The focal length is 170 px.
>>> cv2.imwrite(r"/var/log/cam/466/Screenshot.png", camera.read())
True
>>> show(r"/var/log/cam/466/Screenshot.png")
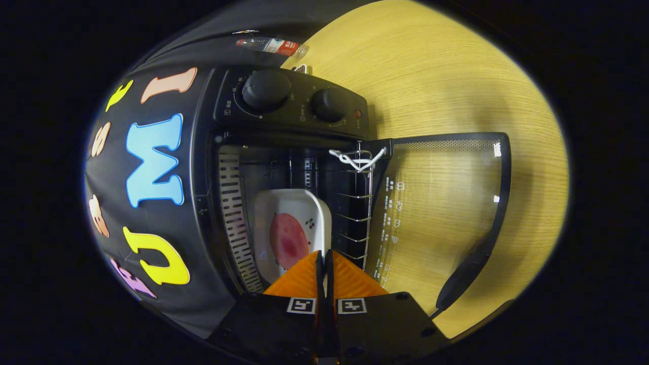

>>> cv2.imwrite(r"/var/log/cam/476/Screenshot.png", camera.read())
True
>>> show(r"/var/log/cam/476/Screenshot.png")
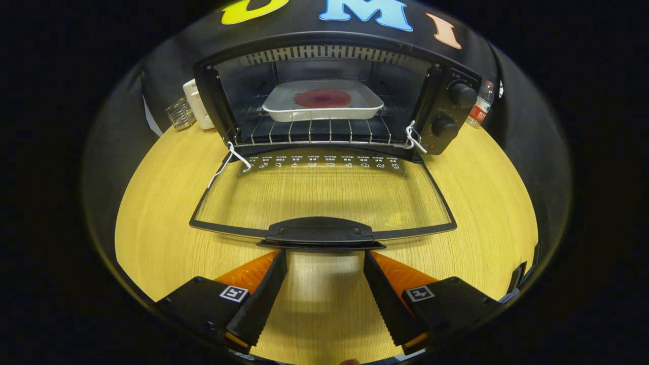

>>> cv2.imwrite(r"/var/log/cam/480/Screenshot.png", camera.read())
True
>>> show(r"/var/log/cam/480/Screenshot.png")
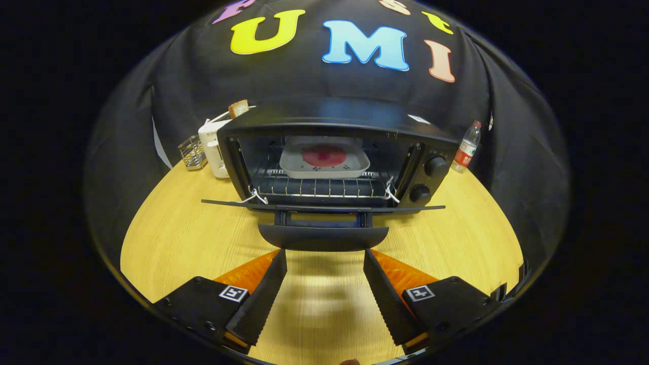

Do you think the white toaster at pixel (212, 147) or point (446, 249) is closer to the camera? point (446, 249)
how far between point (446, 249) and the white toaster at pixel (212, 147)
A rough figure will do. 513 mm
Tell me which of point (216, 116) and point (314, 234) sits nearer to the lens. point (314, 234)
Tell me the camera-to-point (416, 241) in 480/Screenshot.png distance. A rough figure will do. 240 mm
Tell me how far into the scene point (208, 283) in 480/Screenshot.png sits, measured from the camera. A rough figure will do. 63 mm
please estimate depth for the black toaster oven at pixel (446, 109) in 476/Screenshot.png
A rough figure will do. 140 mm
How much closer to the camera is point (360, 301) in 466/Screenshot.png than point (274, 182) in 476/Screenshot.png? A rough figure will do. 131 mm
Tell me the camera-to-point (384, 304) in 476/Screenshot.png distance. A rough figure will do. 77 mm
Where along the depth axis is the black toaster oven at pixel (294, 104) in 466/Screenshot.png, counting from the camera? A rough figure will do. 114 mm
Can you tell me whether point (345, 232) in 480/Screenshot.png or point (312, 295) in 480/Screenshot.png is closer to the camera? point (345, 232) in 480/Screenshot.png
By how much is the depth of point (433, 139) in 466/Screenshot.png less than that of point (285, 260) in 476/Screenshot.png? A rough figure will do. 34 mm
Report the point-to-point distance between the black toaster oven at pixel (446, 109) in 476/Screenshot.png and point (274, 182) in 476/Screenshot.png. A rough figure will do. 237 mm
